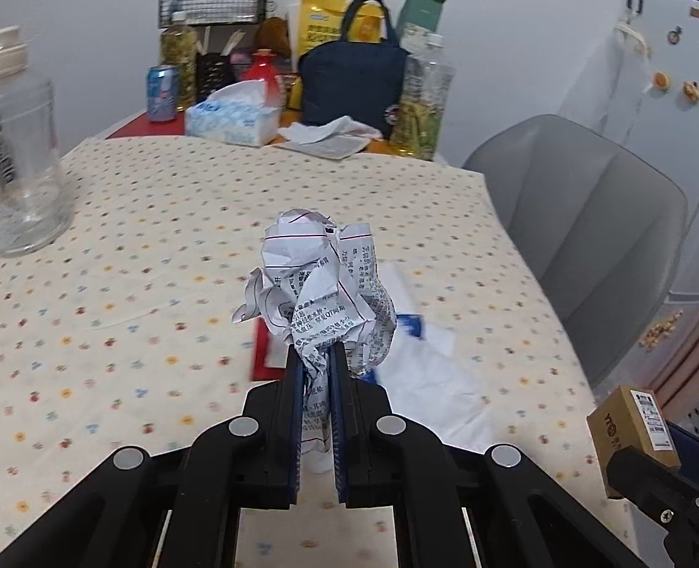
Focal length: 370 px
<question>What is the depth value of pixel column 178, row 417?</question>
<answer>0.200 meters from the camera.</answer>
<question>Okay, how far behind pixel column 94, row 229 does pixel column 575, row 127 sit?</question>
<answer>By about 0.283 meters.</answer>
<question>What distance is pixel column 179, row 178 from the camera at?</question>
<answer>I'd say 0.430 meters.</answer>
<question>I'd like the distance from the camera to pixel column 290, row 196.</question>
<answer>Pixel column 290, row 196 sits about 0.440 meters away.</answer>
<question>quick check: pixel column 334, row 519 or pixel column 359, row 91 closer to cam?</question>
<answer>Pixel column 334, row 519, I think.</answer>
